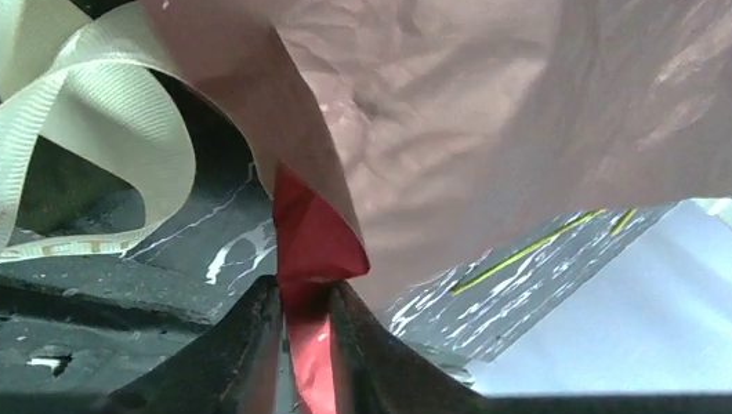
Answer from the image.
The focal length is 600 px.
The depth offset of the point at x=459, y=33 relative to the point at x=307, y=359 is 4.0 cm.
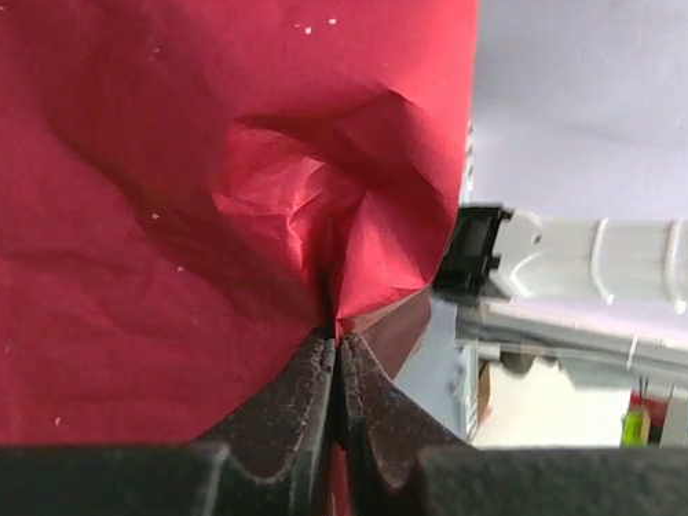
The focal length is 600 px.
The depth offset of the point at x=529, y=311 relative to the point at x=266, y=409 is 76.8 cm.
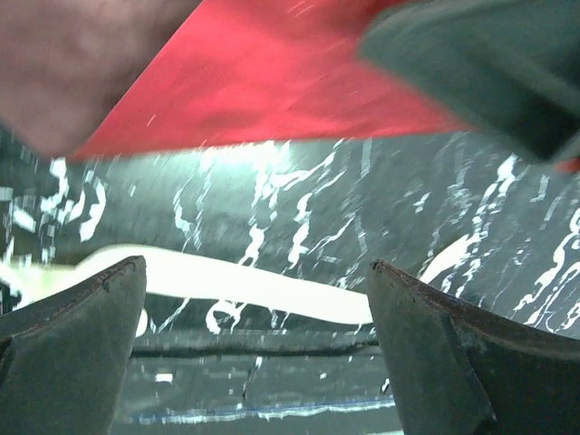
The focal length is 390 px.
The depth offset of the point at x=319, y=334 relative to the point at x=424, y=30 is 20.3 cm.
